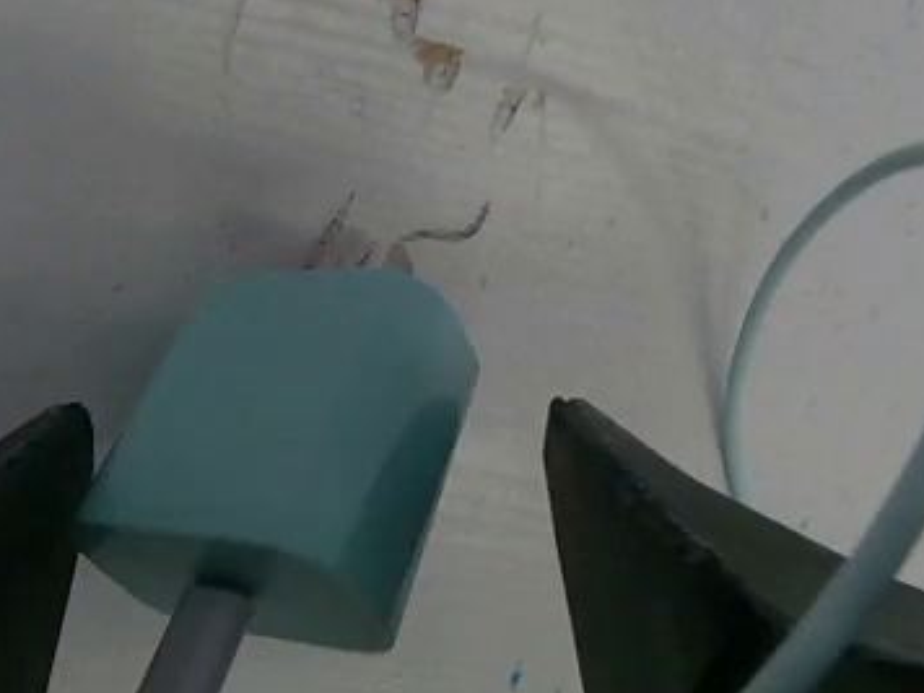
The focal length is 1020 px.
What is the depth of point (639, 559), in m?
0.10
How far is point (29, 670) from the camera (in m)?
0.12
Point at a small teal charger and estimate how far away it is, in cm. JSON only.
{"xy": [260, 502], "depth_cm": 11.7}
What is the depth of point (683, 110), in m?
0.18
